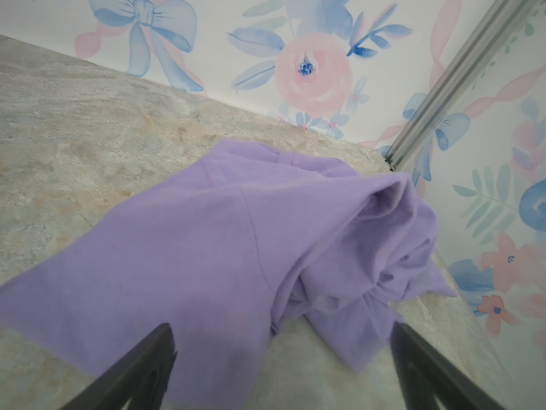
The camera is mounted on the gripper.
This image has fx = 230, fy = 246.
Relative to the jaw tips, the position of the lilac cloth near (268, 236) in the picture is higher.
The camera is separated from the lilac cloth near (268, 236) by 12.1 centimeters.
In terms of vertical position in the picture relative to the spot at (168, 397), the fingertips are further up.
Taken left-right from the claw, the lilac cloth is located 0.7 centimeters left.
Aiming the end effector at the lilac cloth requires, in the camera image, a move up.
